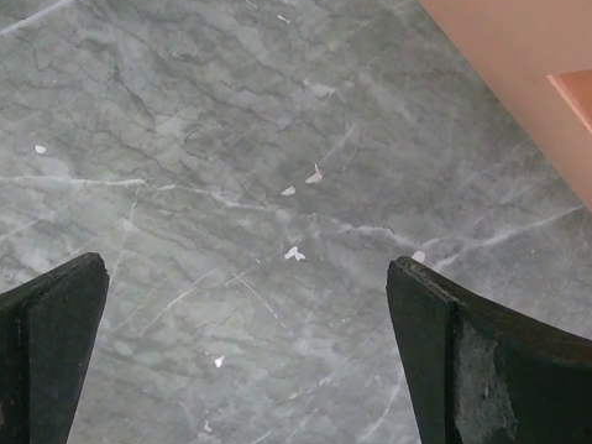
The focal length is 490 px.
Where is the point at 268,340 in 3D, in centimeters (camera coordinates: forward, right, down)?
(25.7, -1.5, 6.2)

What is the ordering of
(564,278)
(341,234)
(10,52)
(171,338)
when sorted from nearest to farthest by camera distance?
(10,52) → (171,338) → (341,234) → (564,278)

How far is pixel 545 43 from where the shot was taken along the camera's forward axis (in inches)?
8.65

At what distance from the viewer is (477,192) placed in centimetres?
28.6

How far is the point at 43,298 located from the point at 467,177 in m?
0.240

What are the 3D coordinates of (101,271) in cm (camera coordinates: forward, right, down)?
(14.2, -5.8, 1.5)

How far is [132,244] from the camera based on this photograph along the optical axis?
0.741 ft

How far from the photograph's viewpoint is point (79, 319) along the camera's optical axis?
122 mm

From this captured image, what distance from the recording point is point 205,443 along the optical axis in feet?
0.834

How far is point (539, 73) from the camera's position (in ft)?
0.781

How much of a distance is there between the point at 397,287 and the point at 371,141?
131 millimetres

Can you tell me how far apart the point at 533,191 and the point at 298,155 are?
0.496 ft

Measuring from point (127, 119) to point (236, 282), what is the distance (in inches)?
3.74

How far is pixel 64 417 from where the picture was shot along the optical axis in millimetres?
114

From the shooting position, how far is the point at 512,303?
1.007 feet

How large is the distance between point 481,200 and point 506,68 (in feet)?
0.246

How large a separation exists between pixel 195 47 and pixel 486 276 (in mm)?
210

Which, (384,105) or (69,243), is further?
(384,105)

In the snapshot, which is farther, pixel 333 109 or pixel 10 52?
pixel 333 109

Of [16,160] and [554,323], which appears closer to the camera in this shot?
[16,160]

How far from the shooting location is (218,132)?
231 millimetres

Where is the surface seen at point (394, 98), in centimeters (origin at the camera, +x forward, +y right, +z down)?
(25.9, 5.2, -6.6)

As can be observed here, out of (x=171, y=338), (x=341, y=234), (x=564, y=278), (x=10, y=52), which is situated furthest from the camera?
(x=564, y=278)
